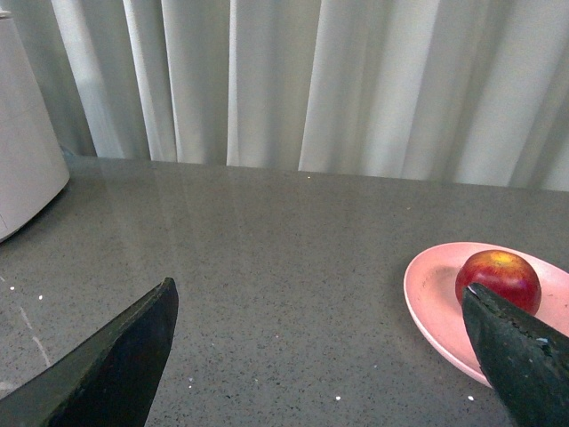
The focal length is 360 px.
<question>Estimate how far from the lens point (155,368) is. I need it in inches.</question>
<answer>3.4 inches</answer>
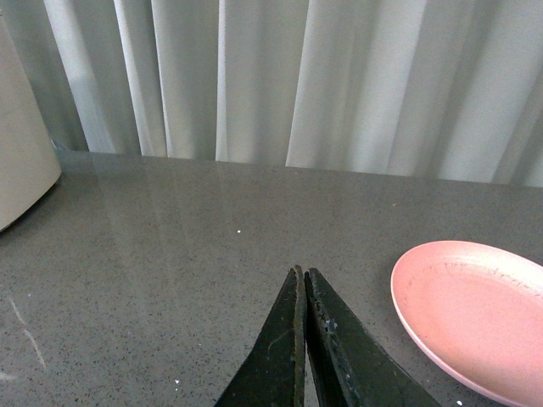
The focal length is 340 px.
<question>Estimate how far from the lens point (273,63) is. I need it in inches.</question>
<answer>24.6 inches</answer>
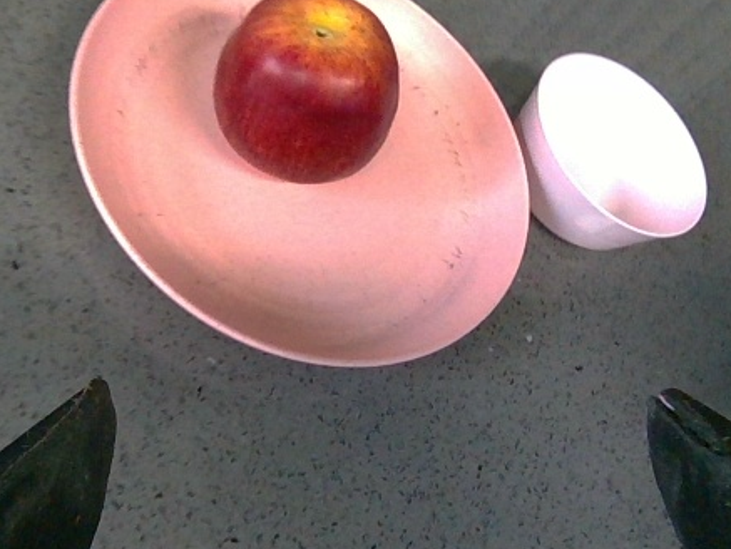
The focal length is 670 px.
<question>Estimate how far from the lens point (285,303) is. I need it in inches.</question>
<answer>11.2 inches</answer>
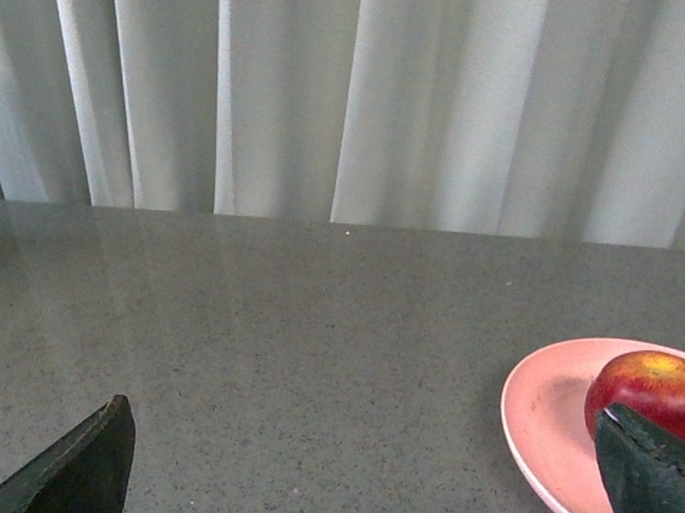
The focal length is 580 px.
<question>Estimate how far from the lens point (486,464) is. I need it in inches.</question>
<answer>15.6 inches</answer>
